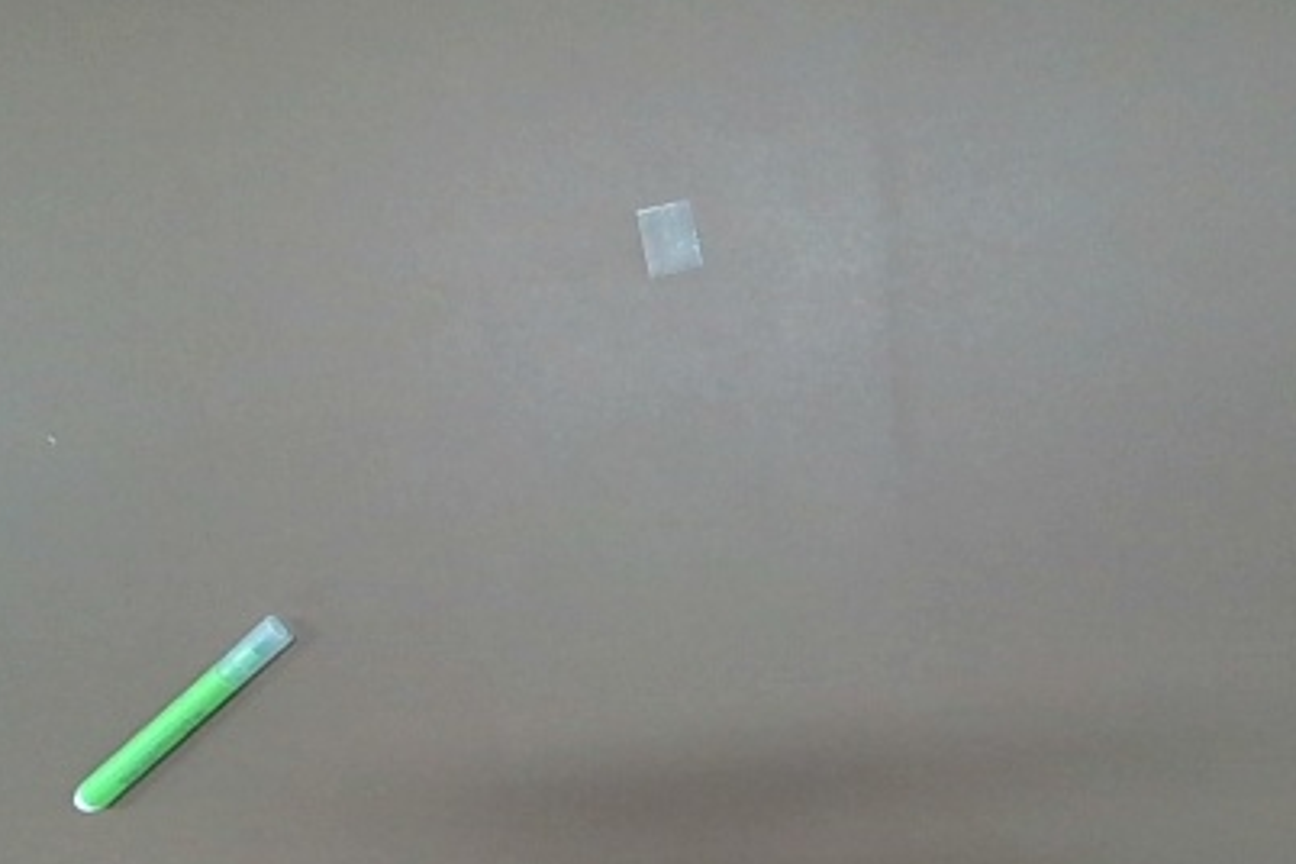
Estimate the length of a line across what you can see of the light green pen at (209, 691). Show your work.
True size: about 13.4 cm
Endpoints: (80, 808), (284, 625)
Apparent size = sqrt((284 - 80)^2 + (808 - 625)^2) = 274 px
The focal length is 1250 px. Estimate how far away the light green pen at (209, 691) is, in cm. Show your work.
Depth = focal length * true size / apparent size = 1250 * 13.4 / 274 = 61.1 cm
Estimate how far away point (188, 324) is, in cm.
57.0
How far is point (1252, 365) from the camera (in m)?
0.526
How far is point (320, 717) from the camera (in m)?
0.581
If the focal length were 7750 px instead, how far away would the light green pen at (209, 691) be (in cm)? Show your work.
Depth = focal length * true size / apparent size = 7750 * 13.4 / 274 = 379.0 cm
